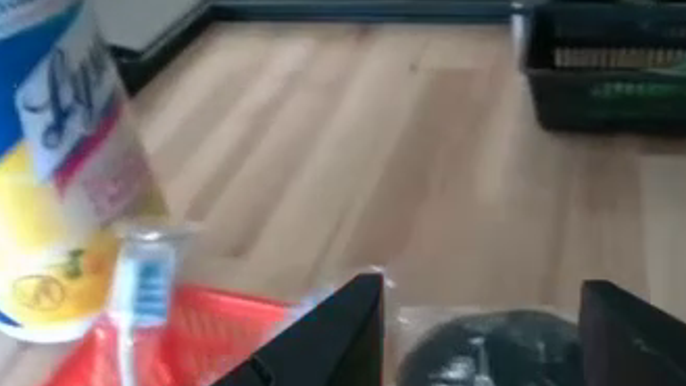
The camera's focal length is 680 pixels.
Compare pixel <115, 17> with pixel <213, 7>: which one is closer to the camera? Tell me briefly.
Pixel <213, 7>.
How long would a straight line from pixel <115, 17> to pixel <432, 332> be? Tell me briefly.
My estimate is 3022 millimetres.
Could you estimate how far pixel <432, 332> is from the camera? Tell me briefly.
That's 320 millimetres.
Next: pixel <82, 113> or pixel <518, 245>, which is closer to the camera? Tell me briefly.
Pixel <82, 113> is closer.
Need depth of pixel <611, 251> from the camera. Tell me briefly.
Looks like 357 millimetres.
